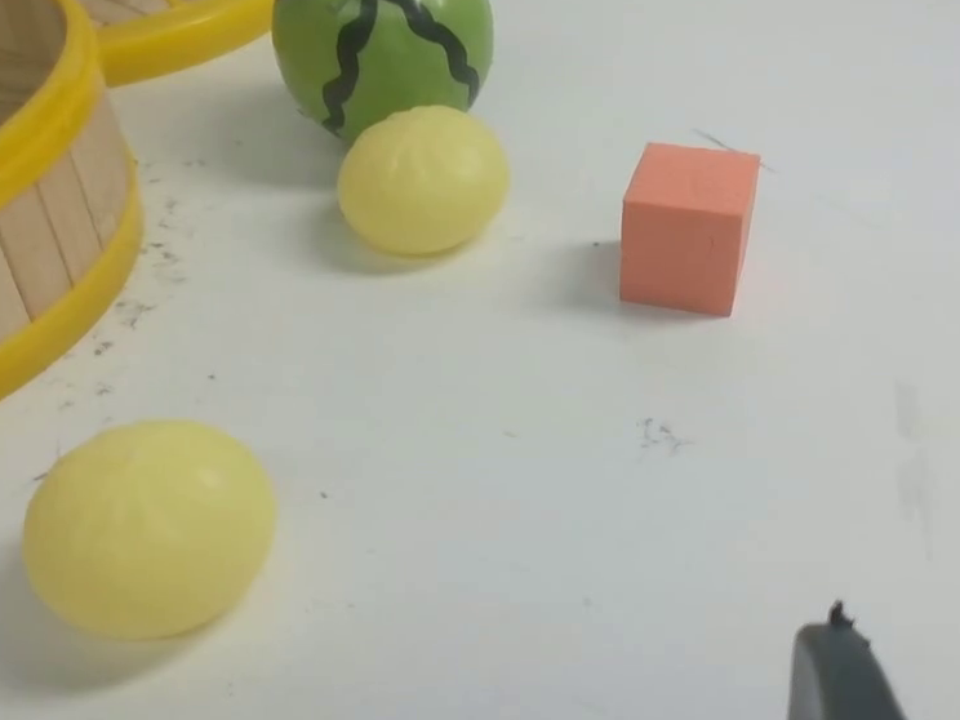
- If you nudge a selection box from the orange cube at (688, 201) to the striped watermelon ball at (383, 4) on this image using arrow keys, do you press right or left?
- Left
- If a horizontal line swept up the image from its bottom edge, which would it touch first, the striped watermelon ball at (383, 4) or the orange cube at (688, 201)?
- The orange cube
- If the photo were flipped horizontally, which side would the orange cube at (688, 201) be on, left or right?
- Left
